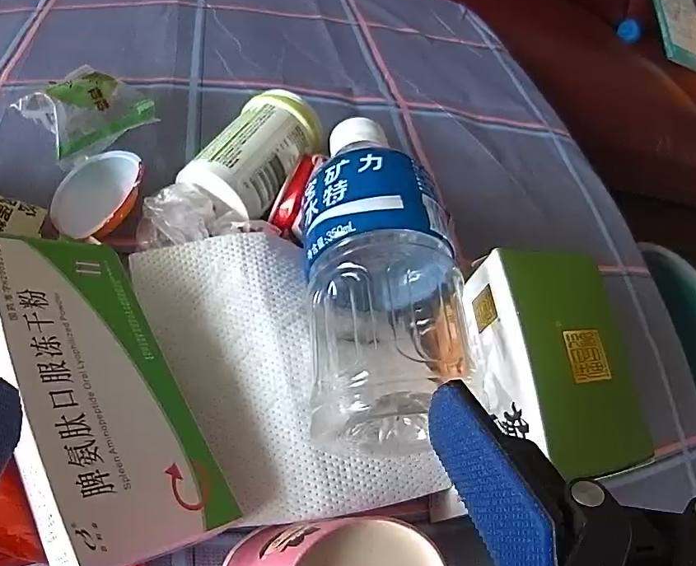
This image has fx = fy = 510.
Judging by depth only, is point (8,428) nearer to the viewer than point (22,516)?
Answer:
Yes.
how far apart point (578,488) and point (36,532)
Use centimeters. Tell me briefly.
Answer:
Somewhere around 17.5 cm.
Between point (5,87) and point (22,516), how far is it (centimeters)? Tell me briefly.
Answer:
About 33.9 cm.
